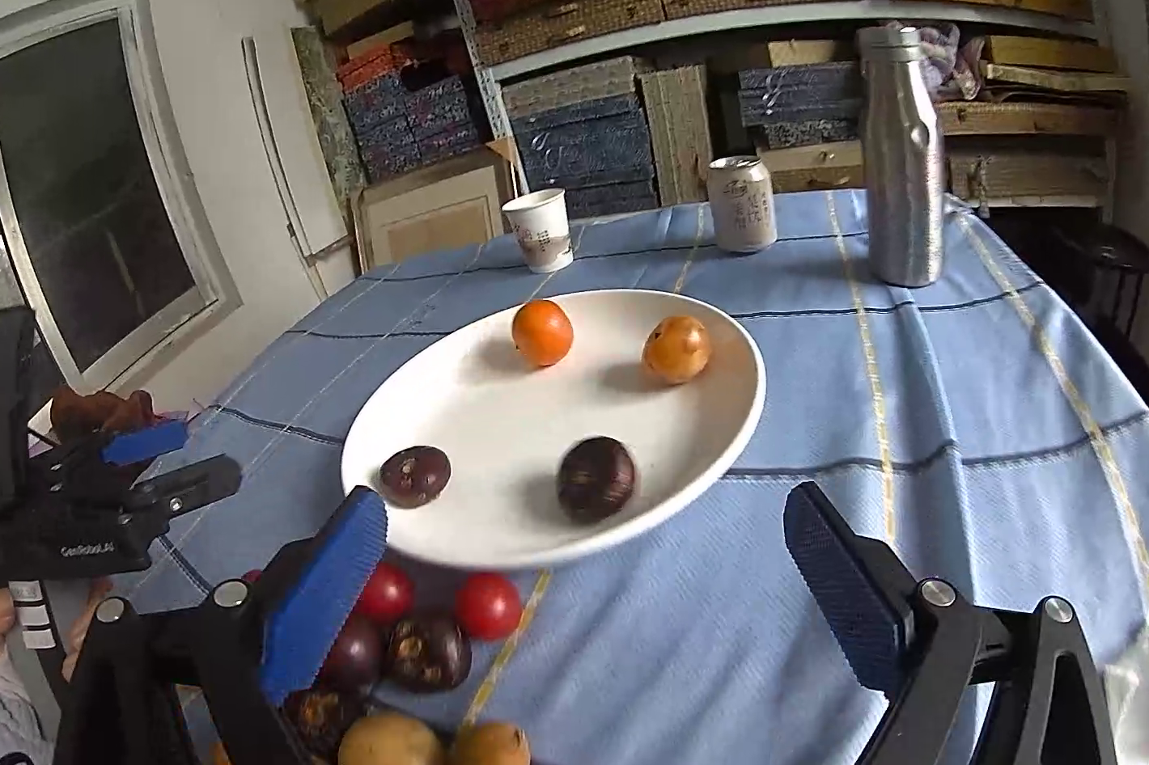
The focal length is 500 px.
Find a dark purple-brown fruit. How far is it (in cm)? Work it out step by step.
Pixel: (595, 475)
Opposite edges: (558, 497), (632, 459)
Size in pixels = √((632 − 558)² + (497 − 459)²) = 83 px
True size ≈ 3.9 cm
Distance from the camera = focal length × true size / size in pixels = 500 × 3.9 / 83 = 23.5 cm
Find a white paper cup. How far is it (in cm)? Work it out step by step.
Pixel: (536, 215)
Opposite edges: (518, 241), (567, 222)
Size in pixels = √((567 − 518)² + (241 − 222)²) = 53 px
True size ≈ 6.0 cm
Distance from the camera = focal length × true size / size in pixels = 500 × 6.0 / 53 = 56.6 cm
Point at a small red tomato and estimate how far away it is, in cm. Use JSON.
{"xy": [487, 606], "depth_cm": 18.2}
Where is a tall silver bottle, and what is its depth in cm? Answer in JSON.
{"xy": [900, 135], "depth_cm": 29.7}
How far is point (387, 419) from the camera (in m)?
0.319
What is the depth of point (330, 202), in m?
1.522
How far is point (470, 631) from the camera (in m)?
0.180
